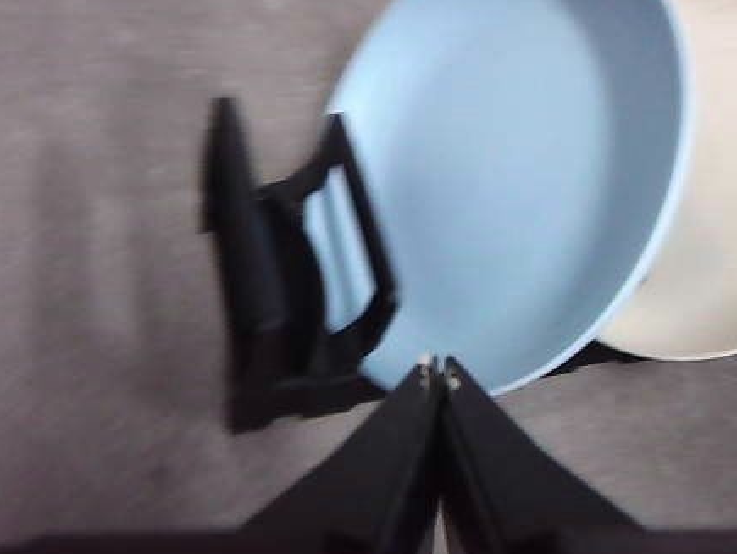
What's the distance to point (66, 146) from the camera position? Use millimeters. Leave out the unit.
400

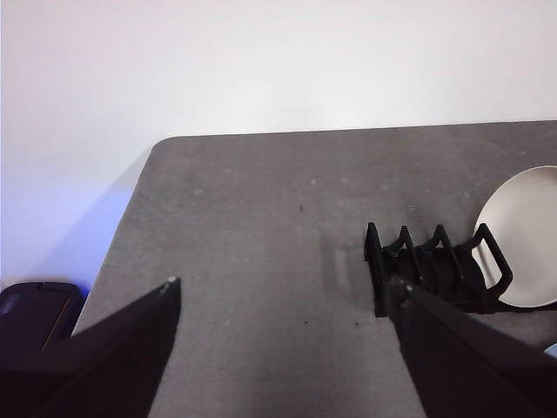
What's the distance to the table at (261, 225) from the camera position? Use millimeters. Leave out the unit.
719

